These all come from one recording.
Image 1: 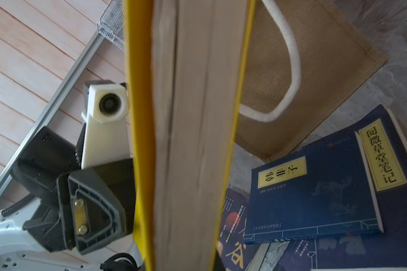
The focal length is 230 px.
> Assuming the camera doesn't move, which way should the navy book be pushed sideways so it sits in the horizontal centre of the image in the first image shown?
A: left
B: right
A
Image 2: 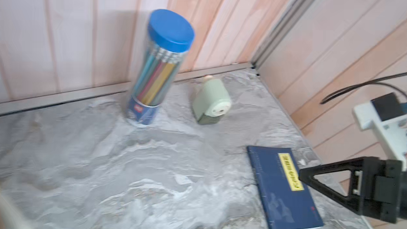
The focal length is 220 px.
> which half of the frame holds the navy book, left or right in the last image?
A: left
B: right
B
